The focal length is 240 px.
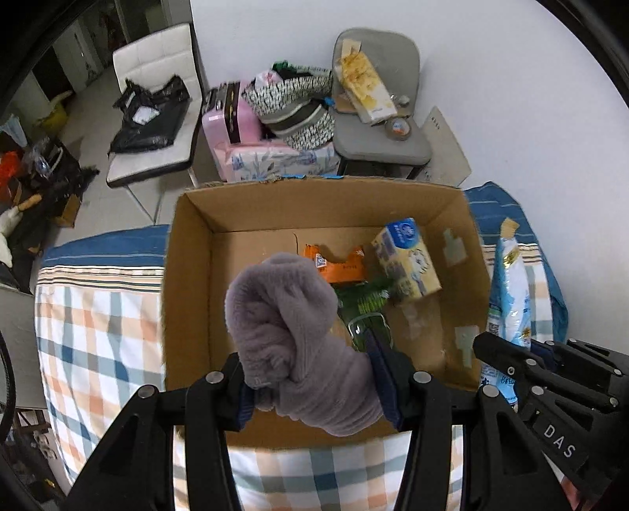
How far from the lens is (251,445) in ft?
0.54

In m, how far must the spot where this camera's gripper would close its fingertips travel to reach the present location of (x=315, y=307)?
0.05

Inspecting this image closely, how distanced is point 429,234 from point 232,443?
378 millimetres

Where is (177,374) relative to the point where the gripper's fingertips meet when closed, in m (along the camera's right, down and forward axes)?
(-0.138, 0.070, 0.061)

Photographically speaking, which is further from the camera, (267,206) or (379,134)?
(379,134)

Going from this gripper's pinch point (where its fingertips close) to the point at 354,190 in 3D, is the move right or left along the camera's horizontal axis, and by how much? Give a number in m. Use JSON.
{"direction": "right", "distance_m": 0.042}

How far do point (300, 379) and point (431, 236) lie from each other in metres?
0.33

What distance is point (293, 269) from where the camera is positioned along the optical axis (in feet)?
0.28

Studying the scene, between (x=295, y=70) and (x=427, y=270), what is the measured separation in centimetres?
101.8

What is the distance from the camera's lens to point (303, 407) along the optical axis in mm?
82

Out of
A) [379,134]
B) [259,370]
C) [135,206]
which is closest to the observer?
[259,370]

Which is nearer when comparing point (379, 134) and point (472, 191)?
point (472, 191)

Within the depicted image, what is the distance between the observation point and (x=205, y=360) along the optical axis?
266 mm

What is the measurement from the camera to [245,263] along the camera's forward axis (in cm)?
32.1

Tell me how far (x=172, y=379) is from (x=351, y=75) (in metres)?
1.06

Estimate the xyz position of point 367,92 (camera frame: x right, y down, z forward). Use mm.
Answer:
(198, -691, 758)

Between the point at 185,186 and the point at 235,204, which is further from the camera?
the point at 185,186

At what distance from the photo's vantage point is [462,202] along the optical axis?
264 mm

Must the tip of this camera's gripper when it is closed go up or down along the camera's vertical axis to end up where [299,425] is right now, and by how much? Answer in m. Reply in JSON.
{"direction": "down", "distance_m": 0.128}

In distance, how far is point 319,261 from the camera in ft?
0.93

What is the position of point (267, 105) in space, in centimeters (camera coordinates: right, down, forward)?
(-17.5, -56.3, 68.7)

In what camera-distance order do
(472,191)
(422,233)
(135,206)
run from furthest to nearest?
(135,206), (472,191), (422,233)

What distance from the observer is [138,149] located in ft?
2.29

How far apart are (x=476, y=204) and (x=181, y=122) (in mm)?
1090

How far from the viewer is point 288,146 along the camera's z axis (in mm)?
882

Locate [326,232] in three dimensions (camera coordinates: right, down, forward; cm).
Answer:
(1.3, -5.0, 34.5)

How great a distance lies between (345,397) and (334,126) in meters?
0.97
